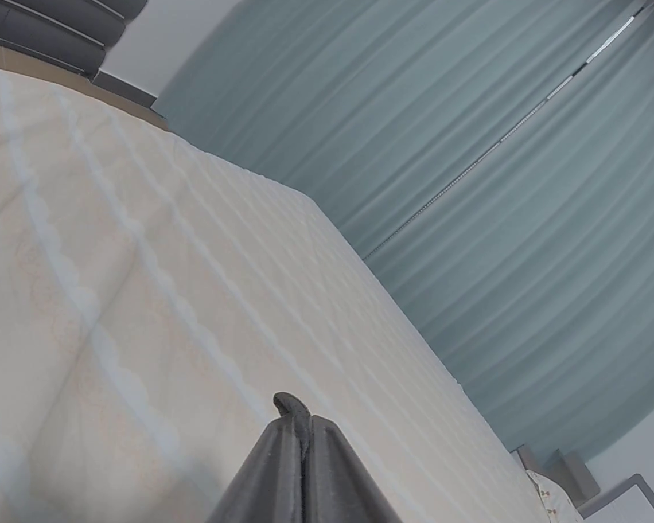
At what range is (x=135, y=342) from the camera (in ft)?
0.502

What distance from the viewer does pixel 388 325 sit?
2.328 feet

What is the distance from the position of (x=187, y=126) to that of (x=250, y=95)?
453mm

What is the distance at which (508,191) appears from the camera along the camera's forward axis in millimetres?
1201

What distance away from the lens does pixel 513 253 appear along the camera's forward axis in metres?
1.215

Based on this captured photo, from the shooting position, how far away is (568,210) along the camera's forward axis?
3.715ft

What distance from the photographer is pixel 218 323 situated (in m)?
0.231

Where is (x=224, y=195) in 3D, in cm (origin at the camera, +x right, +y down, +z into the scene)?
(-15.9, -10.3, 43.9)

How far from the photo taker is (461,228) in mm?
1267

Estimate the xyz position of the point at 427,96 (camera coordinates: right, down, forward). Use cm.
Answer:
(47.5, -76.7, 125.2)

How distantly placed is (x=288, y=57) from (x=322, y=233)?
1.170 metres

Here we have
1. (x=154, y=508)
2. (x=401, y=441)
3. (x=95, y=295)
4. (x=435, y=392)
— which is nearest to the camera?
(x=154, y=508)

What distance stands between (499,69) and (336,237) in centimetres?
115.0

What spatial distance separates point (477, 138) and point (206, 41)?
1.663m

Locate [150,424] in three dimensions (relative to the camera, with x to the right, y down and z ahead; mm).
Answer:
(-91, 85, 126)

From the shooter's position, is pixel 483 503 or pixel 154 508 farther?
pixel 483 503

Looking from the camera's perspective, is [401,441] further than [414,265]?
No

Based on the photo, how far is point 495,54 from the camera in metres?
1.144

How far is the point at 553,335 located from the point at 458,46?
1431 millimetres

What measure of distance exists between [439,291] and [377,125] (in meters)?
0.816

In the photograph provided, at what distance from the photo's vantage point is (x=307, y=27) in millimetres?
1354

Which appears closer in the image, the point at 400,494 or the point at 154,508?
the point at 154,508

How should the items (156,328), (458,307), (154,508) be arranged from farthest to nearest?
(458,307)
(156,328)
(154,508)
